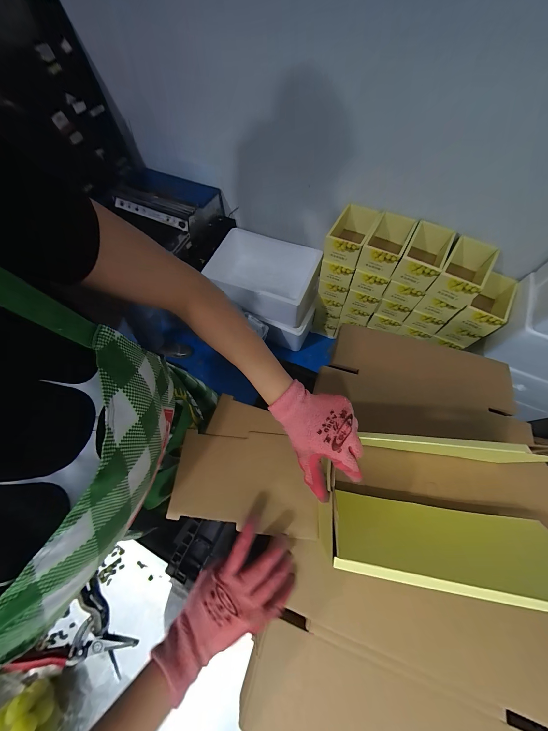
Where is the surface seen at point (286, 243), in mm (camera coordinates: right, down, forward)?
(70, -694, 1358)

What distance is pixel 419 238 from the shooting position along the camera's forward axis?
964 millimetres

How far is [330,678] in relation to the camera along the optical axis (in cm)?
27.1

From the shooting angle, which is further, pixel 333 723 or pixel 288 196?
pixel 288 196

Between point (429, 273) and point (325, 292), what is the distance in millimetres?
434

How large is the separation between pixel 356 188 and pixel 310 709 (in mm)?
1411

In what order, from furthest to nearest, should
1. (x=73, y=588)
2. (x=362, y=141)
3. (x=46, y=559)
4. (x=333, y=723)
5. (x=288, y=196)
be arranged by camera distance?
(x=288, y=196) → (x=362, y=141) → (x=333, y=723) → (x=73, y=588) → (x=46, y=559)

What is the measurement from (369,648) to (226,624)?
0.575 ft

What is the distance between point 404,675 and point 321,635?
9.6cm

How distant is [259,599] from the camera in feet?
0.895

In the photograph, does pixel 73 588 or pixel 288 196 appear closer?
pixel 73 588

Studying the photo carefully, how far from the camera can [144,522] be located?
427 mm

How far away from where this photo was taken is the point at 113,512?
18.1 cm

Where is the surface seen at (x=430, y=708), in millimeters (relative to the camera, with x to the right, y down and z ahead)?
(170, 370, 258)

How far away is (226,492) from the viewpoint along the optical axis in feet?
1.179

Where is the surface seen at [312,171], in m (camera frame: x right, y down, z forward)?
(0.152, -0.770, 0.947)

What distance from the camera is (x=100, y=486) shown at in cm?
15.5

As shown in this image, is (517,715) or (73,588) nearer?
(73,588)

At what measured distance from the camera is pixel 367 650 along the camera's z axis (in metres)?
0.282

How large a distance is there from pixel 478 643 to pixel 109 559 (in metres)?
0.533

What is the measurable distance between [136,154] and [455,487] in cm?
207.6

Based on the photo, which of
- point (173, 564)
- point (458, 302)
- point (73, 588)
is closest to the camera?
point (73, 588)

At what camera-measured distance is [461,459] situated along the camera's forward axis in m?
0.362
